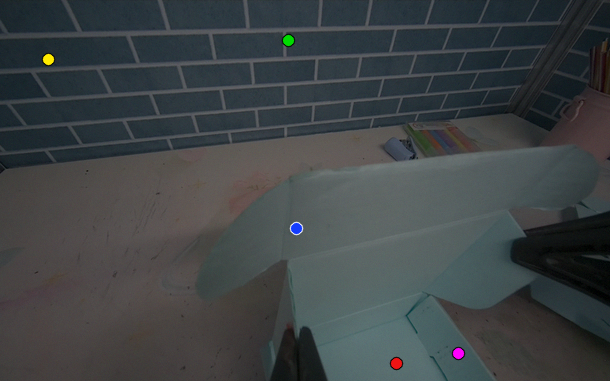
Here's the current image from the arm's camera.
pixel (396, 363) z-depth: 19.3 centimetres
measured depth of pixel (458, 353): 18.2 centimetres
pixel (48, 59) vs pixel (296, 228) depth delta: 26.9 centimetres
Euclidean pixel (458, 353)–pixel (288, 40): 48.0 centimetres
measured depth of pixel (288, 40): 43.0 centimetres
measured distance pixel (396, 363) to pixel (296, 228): 19.0 centimetres
